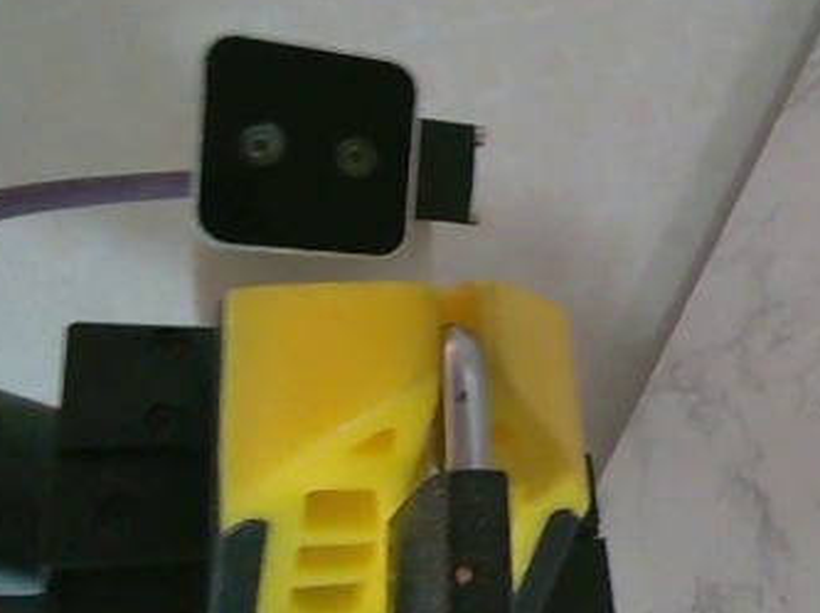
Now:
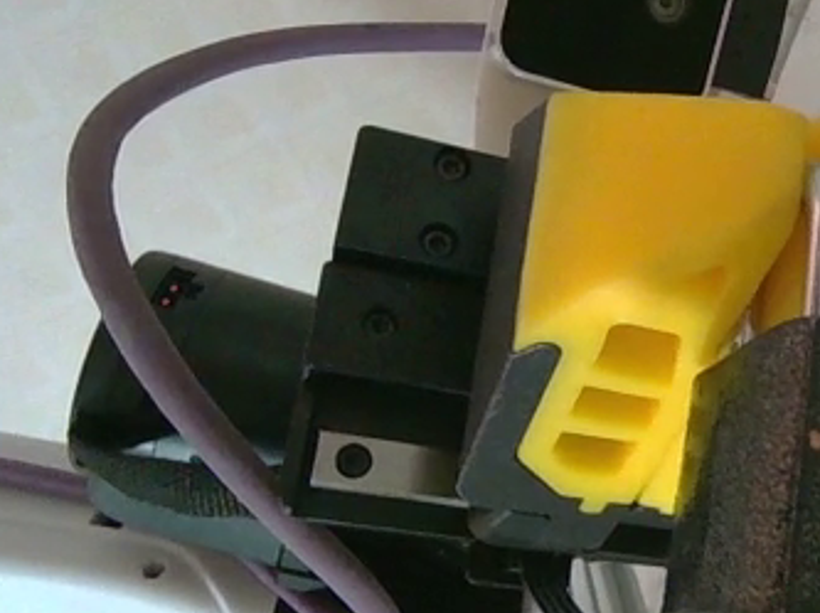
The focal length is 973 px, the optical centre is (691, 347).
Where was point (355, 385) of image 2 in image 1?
moved
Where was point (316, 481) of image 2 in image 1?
moved
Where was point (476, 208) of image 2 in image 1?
moved
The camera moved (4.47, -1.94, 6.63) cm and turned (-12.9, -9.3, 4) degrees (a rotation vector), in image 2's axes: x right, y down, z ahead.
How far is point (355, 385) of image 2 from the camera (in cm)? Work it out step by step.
In image 1: it moved, so can't triangulate
Depth ≈ 16.4 cm
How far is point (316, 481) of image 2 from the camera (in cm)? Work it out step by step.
In image 1: it moved, so can't triangulate
Depth ≈ 16.0 cm
